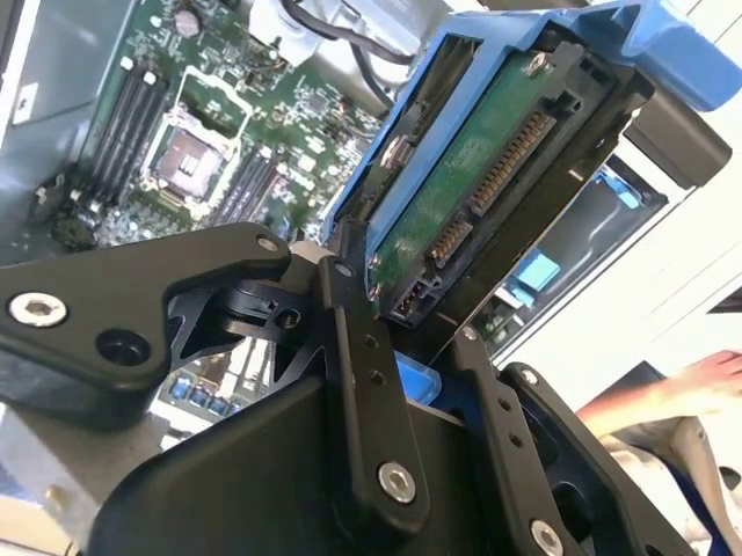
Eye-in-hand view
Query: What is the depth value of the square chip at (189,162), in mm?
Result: 451 mm
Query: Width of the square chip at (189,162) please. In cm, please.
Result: 5.0 cm
